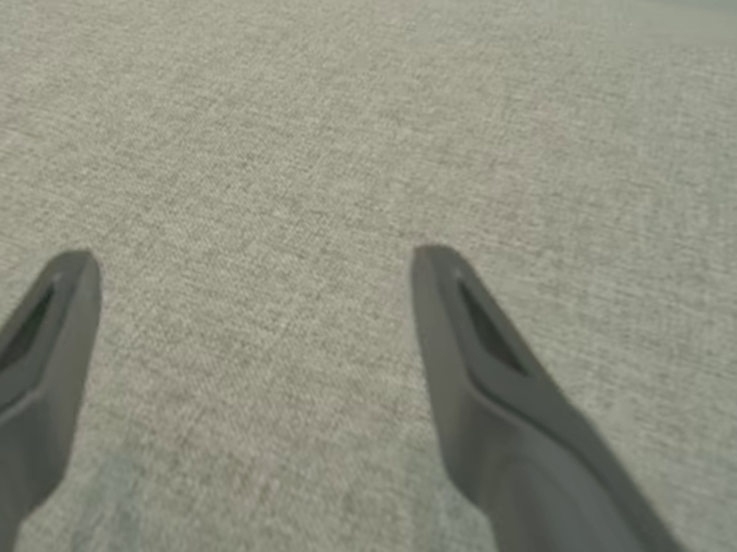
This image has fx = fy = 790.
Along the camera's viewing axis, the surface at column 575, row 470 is 8 cm out.
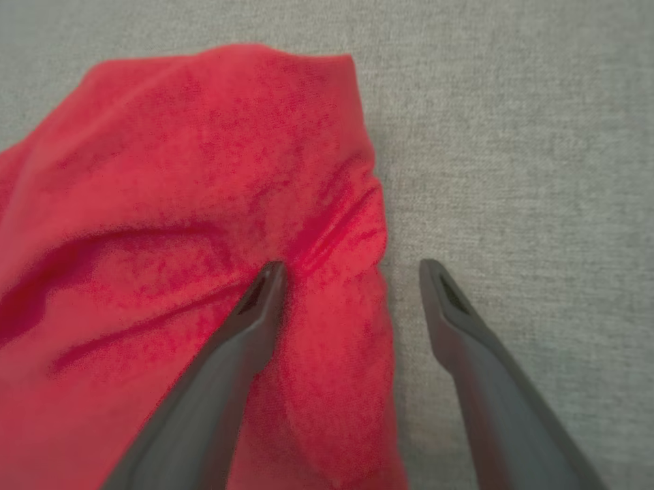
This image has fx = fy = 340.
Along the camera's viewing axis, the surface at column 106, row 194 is 10 cm out.
